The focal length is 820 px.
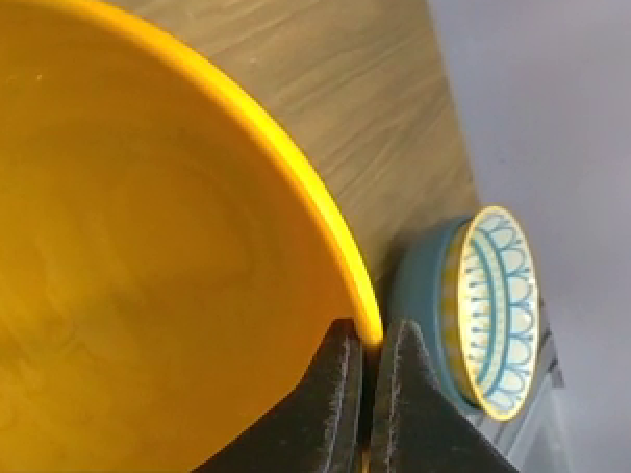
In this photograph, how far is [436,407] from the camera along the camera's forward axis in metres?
0.102

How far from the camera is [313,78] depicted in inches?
16.73

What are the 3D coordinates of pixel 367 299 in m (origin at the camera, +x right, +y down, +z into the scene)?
(0.009, 0.010, 0.135)

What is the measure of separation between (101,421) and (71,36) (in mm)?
87

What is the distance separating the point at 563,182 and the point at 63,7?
0.515 meters

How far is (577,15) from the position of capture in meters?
0.534

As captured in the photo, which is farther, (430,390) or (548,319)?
(548,319)

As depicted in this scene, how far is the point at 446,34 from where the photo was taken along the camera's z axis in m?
0.578

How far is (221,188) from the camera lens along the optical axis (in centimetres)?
16.1

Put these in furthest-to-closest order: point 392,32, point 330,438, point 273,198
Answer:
point 392,32
point 273,198
point 330,438

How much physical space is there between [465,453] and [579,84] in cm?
51.5

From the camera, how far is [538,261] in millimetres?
637

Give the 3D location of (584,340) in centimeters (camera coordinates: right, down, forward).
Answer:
(22.1, 8.6, 65.1)

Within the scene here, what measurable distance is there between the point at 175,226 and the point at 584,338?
0.547m

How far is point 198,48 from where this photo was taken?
0.355 metres

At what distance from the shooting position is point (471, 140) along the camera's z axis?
2.008 feet

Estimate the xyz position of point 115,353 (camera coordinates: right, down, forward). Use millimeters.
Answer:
(-44, 26, 187)

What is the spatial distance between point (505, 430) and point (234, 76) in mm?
357

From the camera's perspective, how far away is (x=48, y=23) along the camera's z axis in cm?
13.9

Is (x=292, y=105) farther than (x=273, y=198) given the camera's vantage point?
Yes

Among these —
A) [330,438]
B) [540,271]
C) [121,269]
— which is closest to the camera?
[330,438]

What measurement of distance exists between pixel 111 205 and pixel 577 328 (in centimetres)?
54.5
